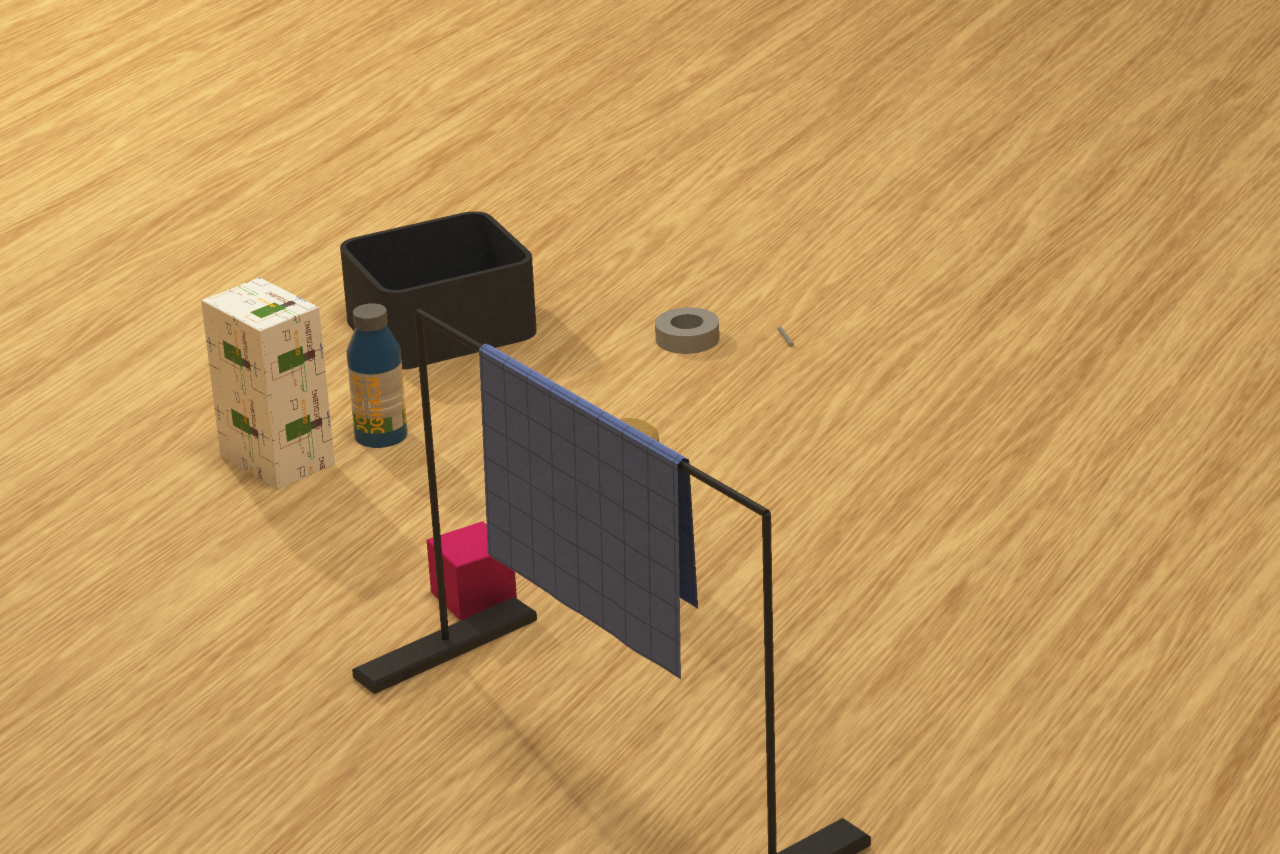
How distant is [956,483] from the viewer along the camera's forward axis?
2473mm

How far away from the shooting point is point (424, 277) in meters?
2.822

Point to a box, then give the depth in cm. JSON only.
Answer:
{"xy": [268, 382], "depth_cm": 245.7}

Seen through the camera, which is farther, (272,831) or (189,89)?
(189,89)

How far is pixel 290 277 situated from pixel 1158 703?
110.7 cm

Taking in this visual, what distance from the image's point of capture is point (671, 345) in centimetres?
270.8

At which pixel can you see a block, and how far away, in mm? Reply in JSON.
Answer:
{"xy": [470, 572], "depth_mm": 2290}

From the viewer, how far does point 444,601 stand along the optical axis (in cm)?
224.4

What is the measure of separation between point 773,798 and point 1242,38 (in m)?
1.712

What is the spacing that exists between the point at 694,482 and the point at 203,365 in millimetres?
535

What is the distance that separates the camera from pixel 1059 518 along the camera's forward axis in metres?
2.415

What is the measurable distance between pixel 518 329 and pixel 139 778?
0.751m

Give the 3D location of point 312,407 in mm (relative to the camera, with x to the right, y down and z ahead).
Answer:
(-290, -17, 2502)

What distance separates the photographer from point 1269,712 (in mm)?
2152

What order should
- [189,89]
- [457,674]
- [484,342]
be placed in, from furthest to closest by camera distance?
[189,89] > [484,342] > [457,674]

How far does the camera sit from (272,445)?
2.485m

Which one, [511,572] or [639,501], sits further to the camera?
[511,572]

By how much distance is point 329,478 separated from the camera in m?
2.522

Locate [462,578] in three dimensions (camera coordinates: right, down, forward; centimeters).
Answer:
(-14.4, 12.3, 228.9)
